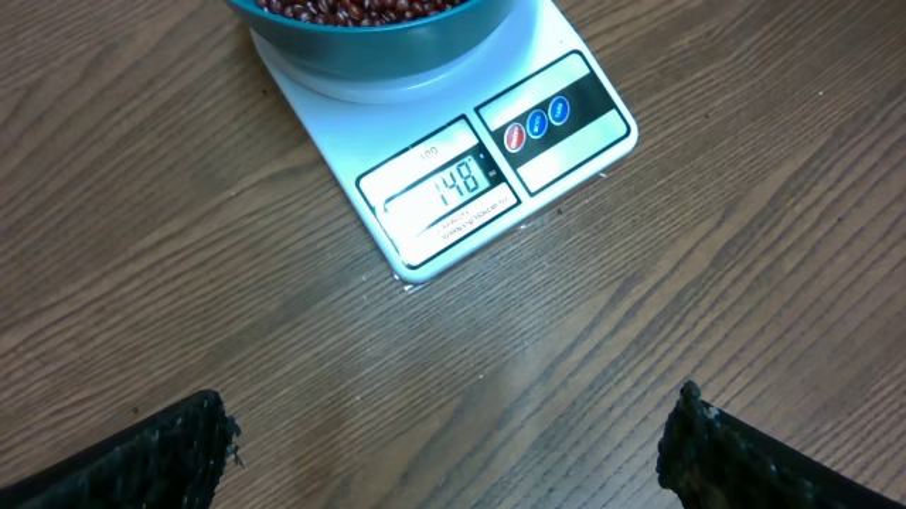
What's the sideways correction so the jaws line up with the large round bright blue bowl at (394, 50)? Left by 23 mm.
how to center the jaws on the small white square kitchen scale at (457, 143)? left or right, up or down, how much Right by 2 mm / up by 20 mm.
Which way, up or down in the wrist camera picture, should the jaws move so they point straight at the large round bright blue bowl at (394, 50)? Up.
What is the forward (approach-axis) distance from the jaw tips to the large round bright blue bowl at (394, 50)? 122 mm.
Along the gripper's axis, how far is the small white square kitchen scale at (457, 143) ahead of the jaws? 169 mm.
